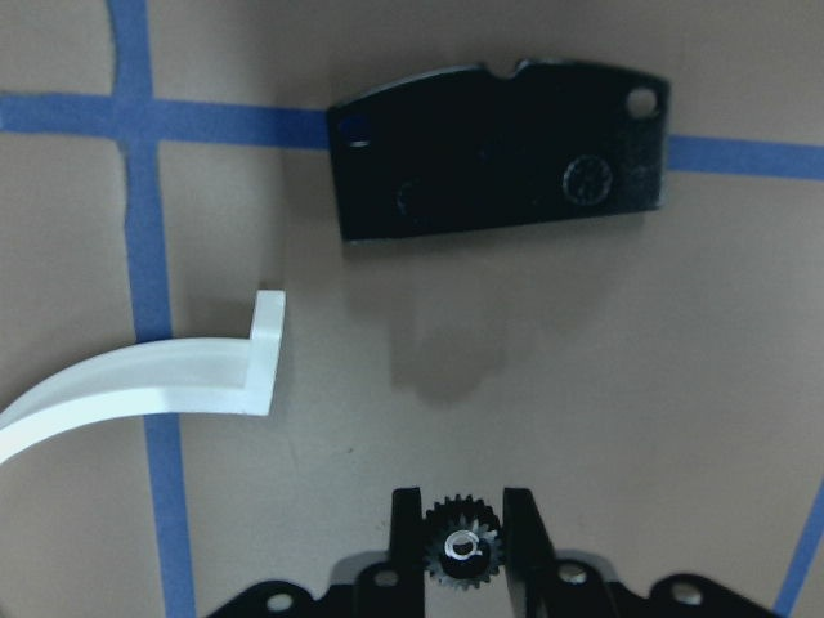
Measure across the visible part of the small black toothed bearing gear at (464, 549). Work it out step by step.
Real size ≈ 2.3 cm
Edge pixels: (464, 498), (464, 589)
Size in the image = 589 − 498 = 91 px
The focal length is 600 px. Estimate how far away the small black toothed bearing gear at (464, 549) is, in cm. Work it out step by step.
Distance = focal length × real size ÷ size in the image = 600 × 2.3 ÷ 91 = 15.2 cm
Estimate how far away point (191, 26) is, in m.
0.142
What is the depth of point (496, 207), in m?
0.159
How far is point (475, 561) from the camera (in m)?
0.155
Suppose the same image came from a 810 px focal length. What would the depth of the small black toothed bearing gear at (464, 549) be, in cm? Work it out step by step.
Distance = focal length × real size ÷ size in the image = 810 × 2.3 ÷ 91 = 20.5 cm
